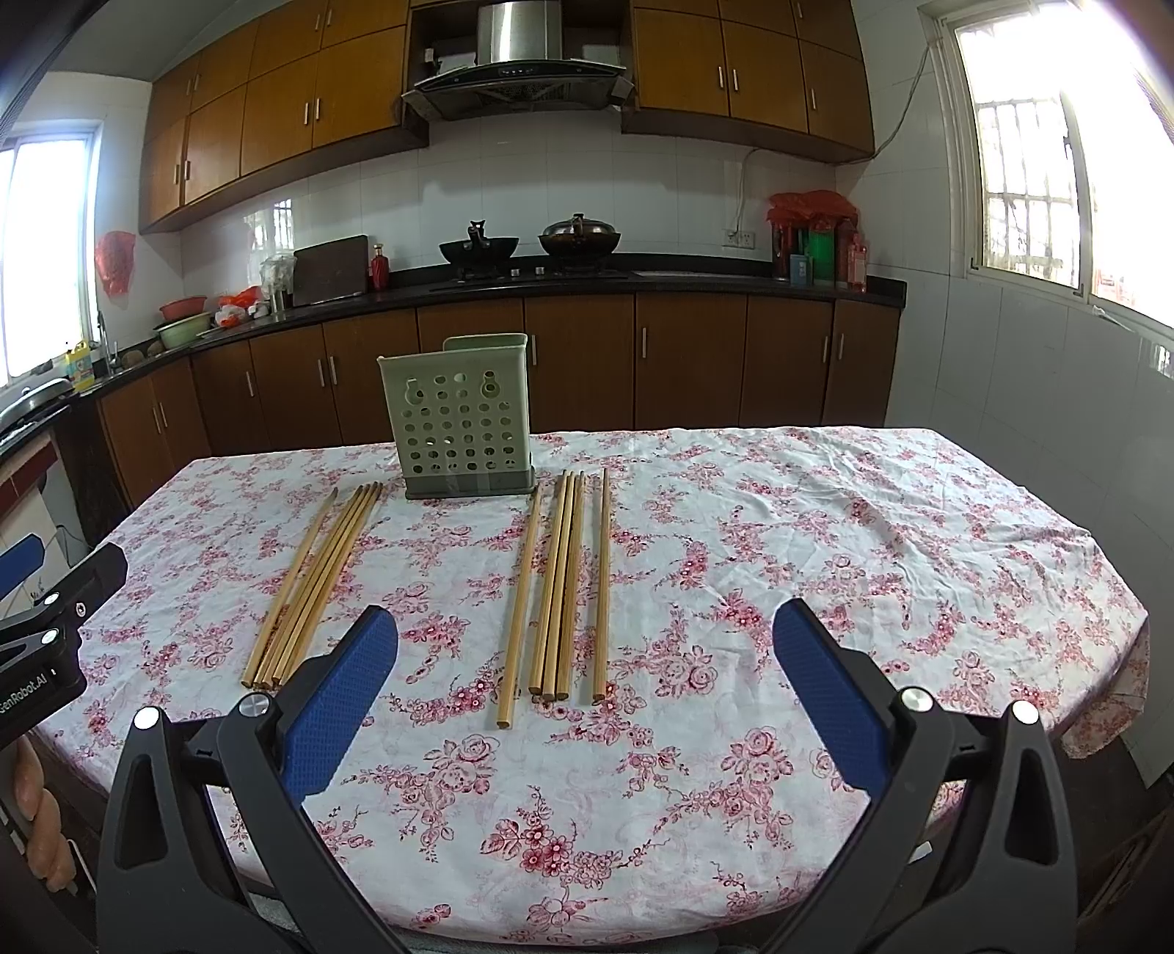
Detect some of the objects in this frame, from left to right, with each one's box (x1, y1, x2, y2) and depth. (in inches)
red plastic bag: [218, 285, 263, 311], 68.5 in
wooden chopstick: [256, 485, 367, 688], 9.7 in
wooden chopstick: [274, 484, 383, 686], 9.4 in
black cutting board: [293, 235, 368, 306], 69.7 in
red bottle: [371, 244, 390, 291], 70.1 in
black wok: [439, 220, 519, 269], 59.7 in
wooden chopstick: [497, 487, 541, 728], 9.2 in
black wok: [539, 233, 621, 259], 62.3 in
wooden chopstick: [555, 472, 586, 701], 10.4 in
red plastic bag: [767, 190, 858, 231], 64.4 in

